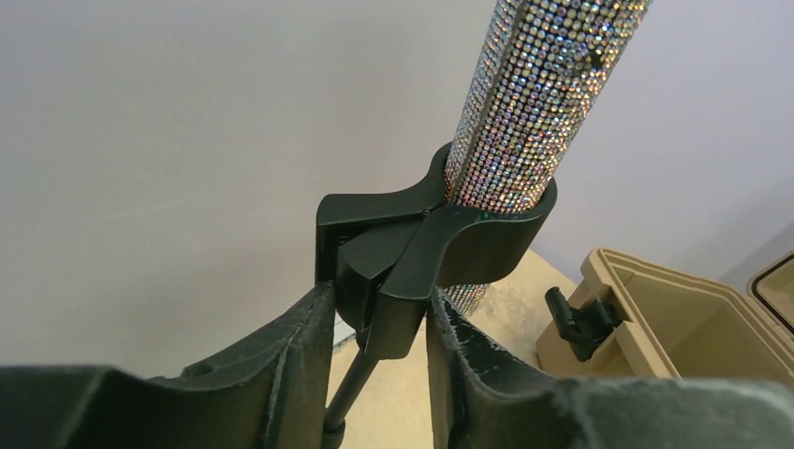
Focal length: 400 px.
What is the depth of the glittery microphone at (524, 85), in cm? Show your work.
Real span ≈ 3.3 cm
Opposite edges: (478, 60), (583, 119)
Span in the image = sqrt((583 - 478)^2 + (119 - 60)^2) = 120 px
Distance from the camera = focal length * real span / span in the image = 400 * 3.3 / 120 = 11.0 cm
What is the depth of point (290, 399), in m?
0.079
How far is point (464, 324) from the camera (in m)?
0.104
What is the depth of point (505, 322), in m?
0.585
